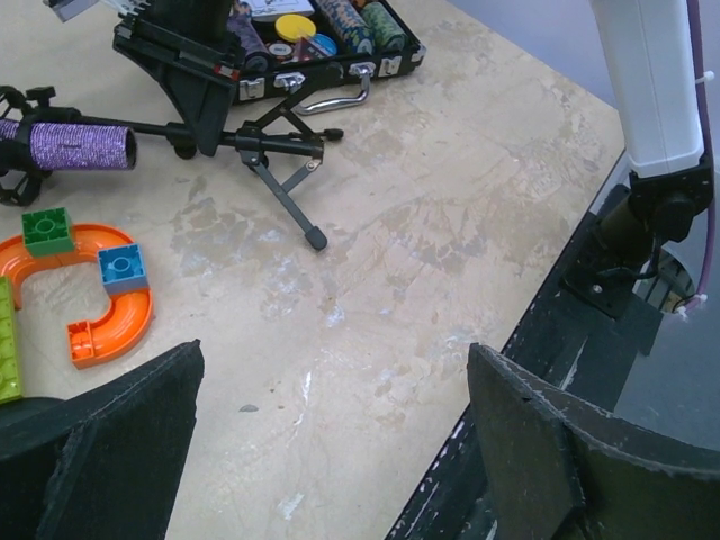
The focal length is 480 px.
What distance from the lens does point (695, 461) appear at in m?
0.062

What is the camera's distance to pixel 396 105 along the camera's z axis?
2.000 ft

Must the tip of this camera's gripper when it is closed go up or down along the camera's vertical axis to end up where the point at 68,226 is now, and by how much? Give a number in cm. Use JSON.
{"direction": "up", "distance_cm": 6.0}

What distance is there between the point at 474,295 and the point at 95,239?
354 mm

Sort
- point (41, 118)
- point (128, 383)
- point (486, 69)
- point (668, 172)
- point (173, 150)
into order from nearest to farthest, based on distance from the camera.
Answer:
point (128, 383) < point (41, 118) < point (668, 172) < point (173, 150) < point (486, 69)

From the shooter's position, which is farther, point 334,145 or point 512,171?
point 512,171

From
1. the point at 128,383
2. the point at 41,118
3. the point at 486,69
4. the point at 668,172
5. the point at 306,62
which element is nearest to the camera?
the point at 128,383

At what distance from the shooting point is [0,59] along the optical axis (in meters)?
0.507

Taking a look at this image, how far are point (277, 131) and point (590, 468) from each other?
0.514 metres

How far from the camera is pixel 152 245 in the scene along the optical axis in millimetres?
435

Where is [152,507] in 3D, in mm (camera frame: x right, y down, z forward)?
(-47, 54, 109)

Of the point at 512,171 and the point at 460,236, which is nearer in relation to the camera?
the point at 460,236

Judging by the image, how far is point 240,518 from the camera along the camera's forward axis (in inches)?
13.44

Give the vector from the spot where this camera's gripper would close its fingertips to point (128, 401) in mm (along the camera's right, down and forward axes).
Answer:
(-40, 1, -50)

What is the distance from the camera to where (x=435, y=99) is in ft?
2.083

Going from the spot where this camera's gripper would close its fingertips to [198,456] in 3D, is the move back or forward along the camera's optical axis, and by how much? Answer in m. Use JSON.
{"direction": "forward", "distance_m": 0.208}

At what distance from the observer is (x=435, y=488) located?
1.244 feet

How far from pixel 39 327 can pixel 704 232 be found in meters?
0.735

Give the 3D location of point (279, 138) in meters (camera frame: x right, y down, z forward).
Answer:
(-0.077, -0.126, 0.464)

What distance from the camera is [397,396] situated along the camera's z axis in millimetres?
414

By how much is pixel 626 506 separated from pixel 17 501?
82mm

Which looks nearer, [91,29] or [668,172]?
[668,172]

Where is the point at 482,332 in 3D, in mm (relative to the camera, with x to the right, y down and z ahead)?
(118, 60, 466)

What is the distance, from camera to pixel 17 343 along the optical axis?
0.355 metres

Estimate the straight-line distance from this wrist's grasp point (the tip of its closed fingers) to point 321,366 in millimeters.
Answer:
272

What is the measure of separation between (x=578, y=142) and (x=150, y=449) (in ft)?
2.238

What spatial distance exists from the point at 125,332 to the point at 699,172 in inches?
19.84
